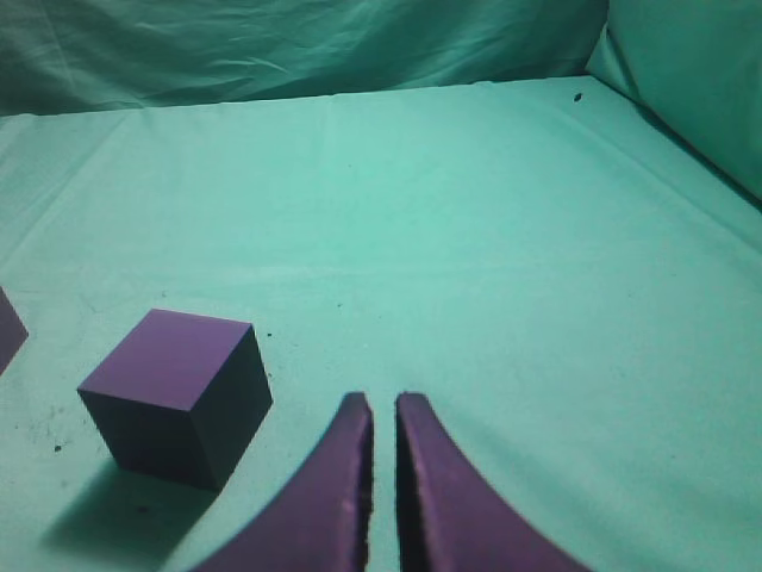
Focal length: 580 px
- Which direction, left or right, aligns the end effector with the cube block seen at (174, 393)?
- Left
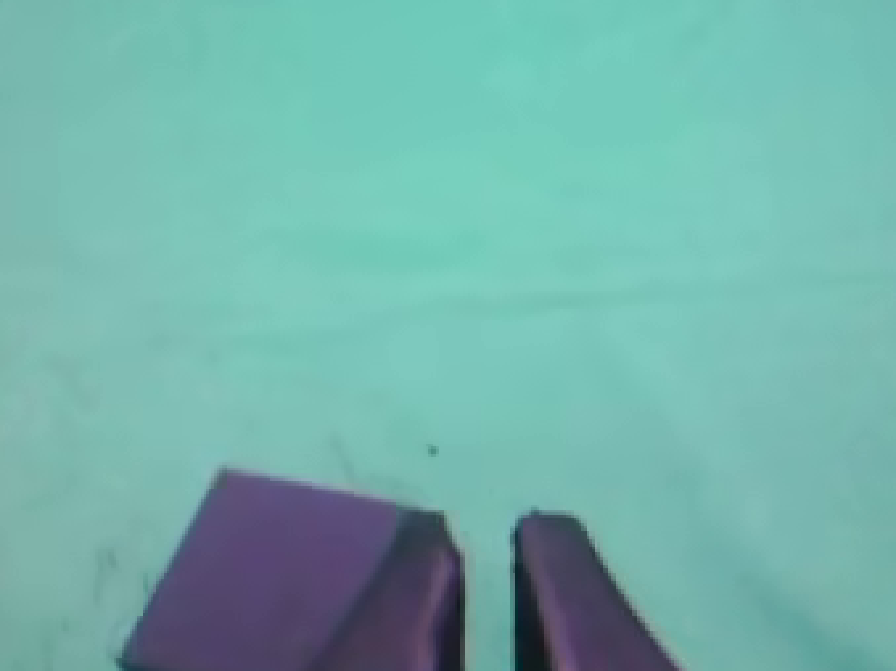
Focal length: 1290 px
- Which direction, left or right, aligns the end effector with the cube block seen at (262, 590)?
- Left
